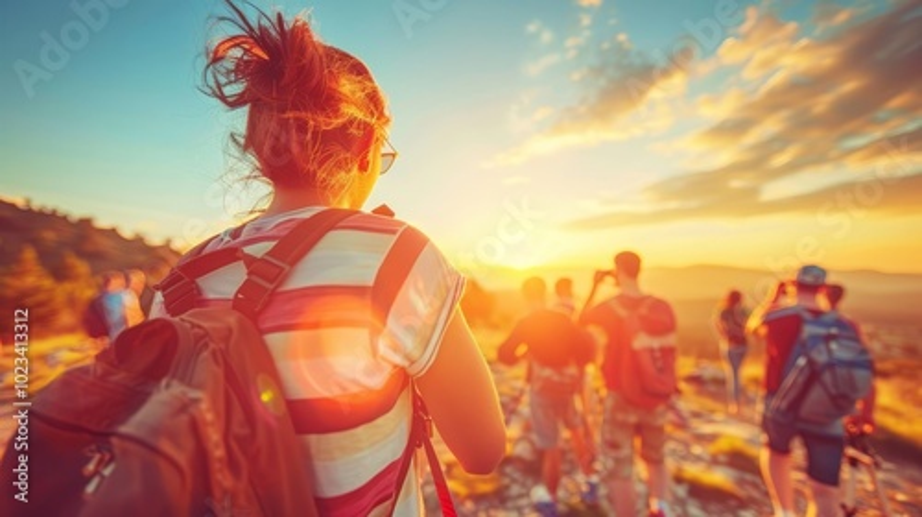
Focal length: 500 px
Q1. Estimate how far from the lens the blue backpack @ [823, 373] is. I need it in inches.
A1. 98.0 inches.

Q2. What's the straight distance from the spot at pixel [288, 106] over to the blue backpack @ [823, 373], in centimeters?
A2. 277.1 centimeters.

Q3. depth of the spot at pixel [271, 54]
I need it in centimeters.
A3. 92.1 centimeters.

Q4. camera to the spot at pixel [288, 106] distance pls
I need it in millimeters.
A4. 921 millimeters.

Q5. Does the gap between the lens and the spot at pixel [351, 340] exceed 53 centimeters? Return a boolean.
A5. True

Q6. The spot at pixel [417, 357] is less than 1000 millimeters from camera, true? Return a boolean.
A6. True

